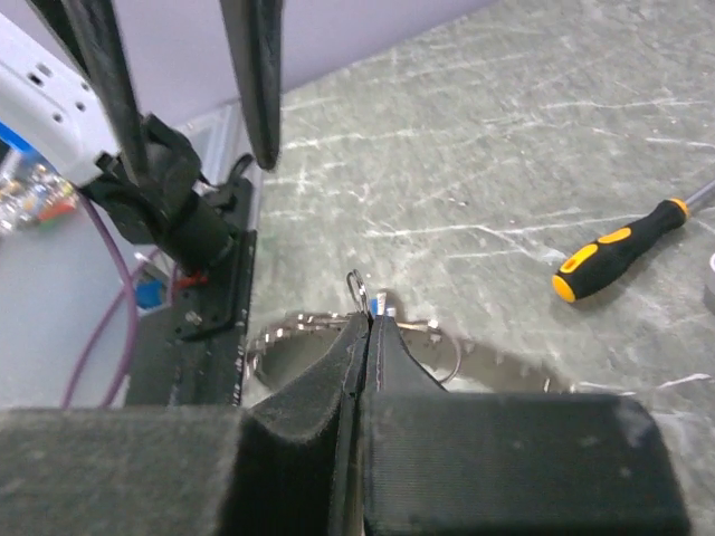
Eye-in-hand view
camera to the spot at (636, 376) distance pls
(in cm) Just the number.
27.6
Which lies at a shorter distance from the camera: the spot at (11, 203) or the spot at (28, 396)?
spot at (28, 396)
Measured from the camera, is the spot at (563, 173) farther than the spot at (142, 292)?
Nope.
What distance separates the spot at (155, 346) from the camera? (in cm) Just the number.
46.8
